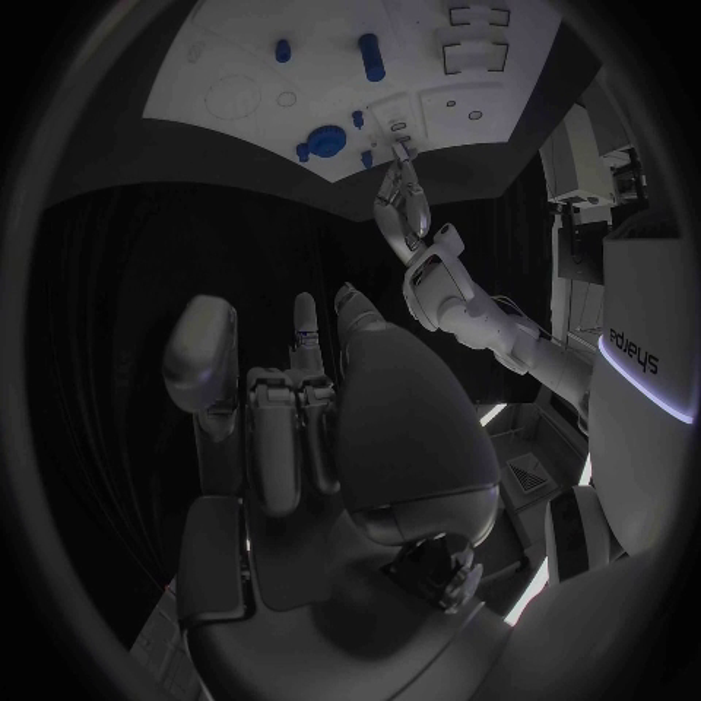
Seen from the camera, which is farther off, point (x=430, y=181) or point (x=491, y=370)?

Point (x=491, y=370)

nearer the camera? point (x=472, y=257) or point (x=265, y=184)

Point (x=265, y=184)

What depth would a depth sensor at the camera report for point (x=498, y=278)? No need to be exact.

105 cm

